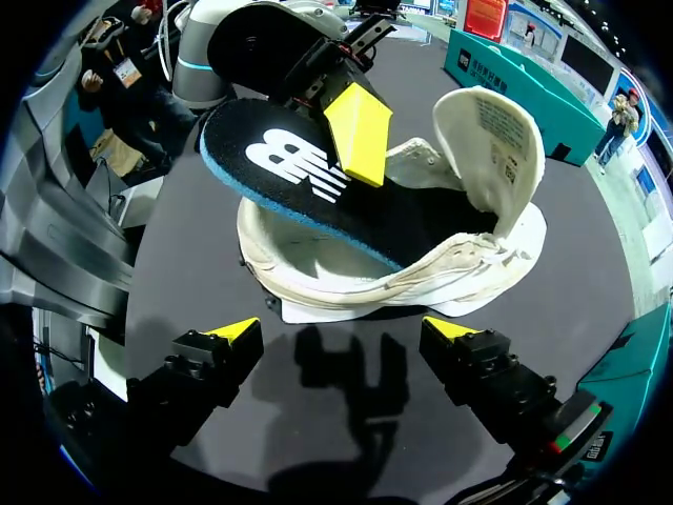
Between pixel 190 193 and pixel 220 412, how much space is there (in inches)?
11.40

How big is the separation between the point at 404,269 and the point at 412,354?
0.368 feet

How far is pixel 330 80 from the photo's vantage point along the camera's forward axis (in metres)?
0.098

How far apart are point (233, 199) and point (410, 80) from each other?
44.5 cm

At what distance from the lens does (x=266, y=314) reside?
0.195 meters

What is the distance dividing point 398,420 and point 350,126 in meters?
0.218

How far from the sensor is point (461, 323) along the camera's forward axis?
180 millimetres

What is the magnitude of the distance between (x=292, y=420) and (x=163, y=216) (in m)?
0.318

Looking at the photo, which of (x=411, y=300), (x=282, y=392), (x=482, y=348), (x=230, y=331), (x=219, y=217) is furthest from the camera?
(x=219, y=217)

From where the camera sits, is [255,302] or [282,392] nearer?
[282,392]

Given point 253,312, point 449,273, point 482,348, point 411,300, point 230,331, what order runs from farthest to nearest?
point 253,312 > point 411,300 > point 449,273 > point 230,331 > point 482,348

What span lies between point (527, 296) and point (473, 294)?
0.370 ft

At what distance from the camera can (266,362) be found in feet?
0.573

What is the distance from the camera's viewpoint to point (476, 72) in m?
0.312

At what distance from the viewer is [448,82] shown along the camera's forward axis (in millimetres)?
394

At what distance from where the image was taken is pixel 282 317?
0.193 meters

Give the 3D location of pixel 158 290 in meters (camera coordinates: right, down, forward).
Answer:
(-0.231, 0.062, 0.206)

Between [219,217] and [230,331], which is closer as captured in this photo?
[230,331]

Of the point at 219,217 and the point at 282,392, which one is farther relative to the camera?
the point at 219,217

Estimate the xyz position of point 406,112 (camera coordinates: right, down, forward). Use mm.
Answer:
(111, -221, 323)

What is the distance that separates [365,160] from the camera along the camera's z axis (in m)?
0.083

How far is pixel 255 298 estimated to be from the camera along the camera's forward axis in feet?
0.662

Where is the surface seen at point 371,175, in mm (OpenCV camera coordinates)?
(12, -26, 85)
